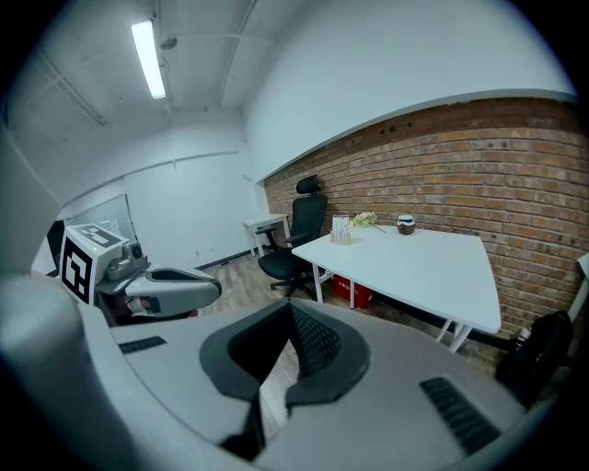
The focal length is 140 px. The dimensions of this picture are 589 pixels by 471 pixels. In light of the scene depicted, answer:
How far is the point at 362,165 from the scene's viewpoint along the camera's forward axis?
0.935 m

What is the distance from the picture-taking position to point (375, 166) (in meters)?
0.848

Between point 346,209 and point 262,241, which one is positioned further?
point 262,241

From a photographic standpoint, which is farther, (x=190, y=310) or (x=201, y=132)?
(x=201, y=132)

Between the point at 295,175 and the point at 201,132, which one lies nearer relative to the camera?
the point at 295,175

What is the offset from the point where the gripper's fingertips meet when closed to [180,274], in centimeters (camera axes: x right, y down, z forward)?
(-14.0, 0.2, 4.1)

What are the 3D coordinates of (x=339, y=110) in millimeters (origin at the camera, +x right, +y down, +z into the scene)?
(325, -872, 787)

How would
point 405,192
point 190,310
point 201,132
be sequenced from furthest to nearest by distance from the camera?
1. point 201,132
2. point 405,192
3. point 190,310

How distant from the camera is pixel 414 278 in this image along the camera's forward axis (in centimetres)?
31.7

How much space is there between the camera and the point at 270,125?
160.1cm

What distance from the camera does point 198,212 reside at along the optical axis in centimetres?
222.3

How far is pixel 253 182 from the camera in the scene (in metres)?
2.660

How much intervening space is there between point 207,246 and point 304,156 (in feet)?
7.458

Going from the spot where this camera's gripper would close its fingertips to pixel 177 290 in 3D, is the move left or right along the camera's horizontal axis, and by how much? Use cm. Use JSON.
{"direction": "left", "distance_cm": 10.9}

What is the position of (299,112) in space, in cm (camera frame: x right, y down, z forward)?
(5.5, -115.7, 110.5)

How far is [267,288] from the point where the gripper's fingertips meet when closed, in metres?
1.680

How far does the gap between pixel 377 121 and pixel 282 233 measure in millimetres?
2104

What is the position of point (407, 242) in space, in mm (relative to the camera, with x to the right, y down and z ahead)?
(514, 48, 528)

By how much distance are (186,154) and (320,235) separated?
271.9cm

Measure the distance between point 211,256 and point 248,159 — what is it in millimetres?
2056

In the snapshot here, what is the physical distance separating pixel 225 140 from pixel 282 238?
225.1 centimetres

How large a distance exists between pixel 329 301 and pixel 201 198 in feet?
8.518

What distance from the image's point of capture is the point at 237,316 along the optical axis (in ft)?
0.228

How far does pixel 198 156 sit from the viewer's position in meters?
2.077

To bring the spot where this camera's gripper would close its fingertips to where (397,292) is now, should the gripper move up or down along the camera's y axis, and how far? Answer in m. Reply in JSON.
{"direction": "down", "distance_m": 0.103}

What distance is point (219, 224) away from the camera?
243.9 centimetres

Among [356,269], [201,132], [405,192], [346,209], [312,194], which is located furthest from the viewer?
[201,132]
